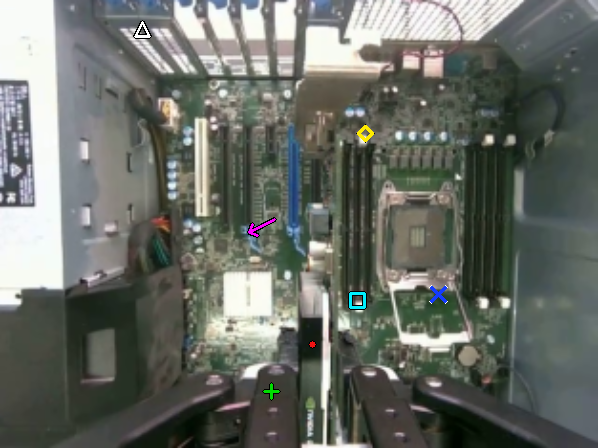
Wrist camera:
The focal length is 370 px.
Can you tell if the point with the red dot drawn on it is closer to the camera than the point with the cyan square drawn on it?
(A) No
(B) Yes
(B)
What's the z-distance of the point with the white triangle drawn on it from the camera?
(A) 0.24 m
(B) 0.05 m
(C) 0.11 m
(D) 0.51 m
(A)
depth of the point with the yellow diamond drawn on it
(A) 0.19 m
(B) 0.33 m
(B)
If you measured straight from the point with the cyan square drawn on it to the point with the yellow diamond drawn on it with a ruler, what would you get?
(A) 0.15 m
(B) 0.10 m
(A)
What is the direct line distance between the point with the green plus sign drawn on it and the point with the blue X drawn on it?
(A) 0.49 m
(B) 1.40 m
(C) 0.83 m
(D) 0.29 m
(D)
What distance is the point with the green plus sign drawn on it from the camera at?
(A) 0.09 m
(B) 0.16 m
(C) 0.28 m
(A)
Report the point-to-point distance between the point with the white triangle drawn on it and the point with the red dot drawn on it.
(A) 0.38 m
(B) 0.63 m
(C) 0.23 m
(C)
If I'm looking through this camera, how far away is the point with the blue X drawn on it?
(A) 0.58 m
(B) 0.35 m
(B)
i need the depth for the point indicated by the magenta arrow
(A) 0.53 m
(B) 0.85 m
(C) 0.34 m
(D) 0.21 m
(C)
